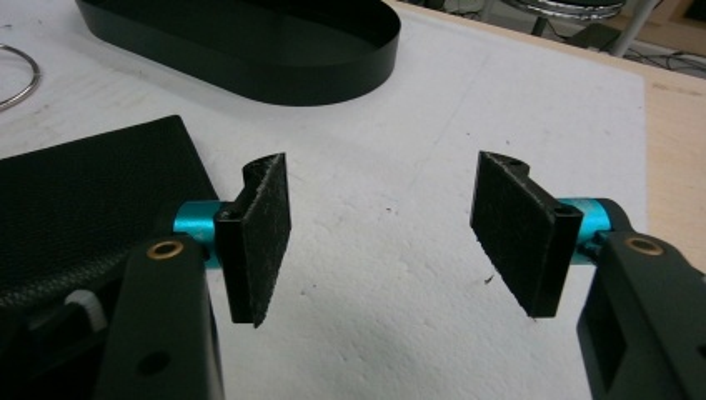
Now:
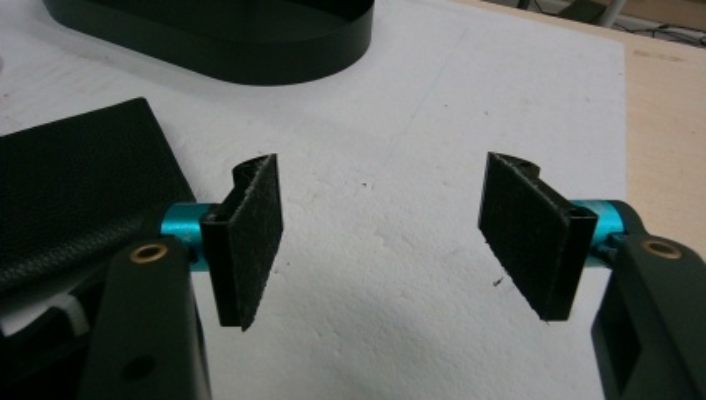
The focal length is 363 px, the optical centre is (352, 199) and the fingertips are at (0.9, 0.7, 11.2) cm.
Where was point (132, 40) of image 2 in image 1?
[165, 57]
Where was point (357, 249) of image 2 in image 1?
[381, 274]
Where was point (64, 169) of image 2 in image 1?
[103, 183]
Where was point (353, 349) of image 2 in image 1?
[378, 375]
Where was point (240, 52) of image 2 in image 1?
[270, 73]
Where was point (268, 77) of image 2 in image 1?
[296, 98]
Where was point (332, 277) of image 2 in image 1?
[357, 301]
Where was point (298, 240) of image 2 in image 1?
[324, 263]
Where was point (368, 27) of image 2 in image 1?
[393, 52]
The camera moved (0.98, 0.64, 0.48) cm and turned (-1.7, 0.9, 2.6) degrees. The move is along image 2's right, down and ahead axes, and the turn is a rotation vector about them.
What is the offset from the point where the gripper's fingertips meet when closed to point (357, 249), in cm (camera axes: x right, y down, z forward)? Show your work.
Same point in image 1: (381, 274)
Lens distortion: small
Corrected for the turn = (381, 274) rotated by (1.7, -0.9, -2.6) degrees = (378, 262)
Shift in x = 378 - 357 = 21 px
Pixels from centre = 378 - 352 = 26 px
Depth = (focal length * move right - pixels from centre * move ahead) / shift = (363 * 0.98 - 26 * 0.48) / 21 = (355.74 - 12.48) / 21 = 343.26 / 21 = 16.3 cm
Right of the camera = (x - centre x) * depth / focal length = (357 - 352) * 16.3 / 363 = 0.2 cm
Down from the camera = (y - centre y) * depth / focal length = (249 - 199) * 16.3 / 363 = 2.2 cm
From the fingertips = (right, down, depth) - fingertips = (0.2, 2.2, 16.3) - (0.9, 0.7, 11.2) = (-0.7, 1.5, 5.1) cm
If I closed now, would that point be between the fingertips? no
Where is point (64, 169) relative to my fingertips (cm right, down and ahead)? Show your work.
Same point in image 1: (103, 183)
Lens distortion: small
Corrected for the turn = (103, 183) rotated by (1.7, -0.9, -2.6) degrees = (93, 184)
Shift in x = 93 - 64 = 29 px
Pixels from centre = 93 - 352 = -259 px
Depth = (focal length * move right - pixels from centre * move ahead) / shift = (363 * 0.98 - (-259) * 0.48) / 29 = (355.74 - (-124.32)) / 29 = 480.06 / 29 = 16.6 cm
Right of the camera = (x - centre x) * depth / focal length = (64 - 352) * 16.6 / 363 = -13.2 cm
Down from the camera = (y - centre y) * depth / focal length = (169 - 199) * 16.6 / 363 = -1.4 cm
From the fingertips = (right, down, depth) - fingertips = (-13.2, -1.4, 16.6) - (0.9, 0.7, 11.2) = (-14.1, -2.1, 5.4) cm
If I closed now, would that point be between the fingertips? no
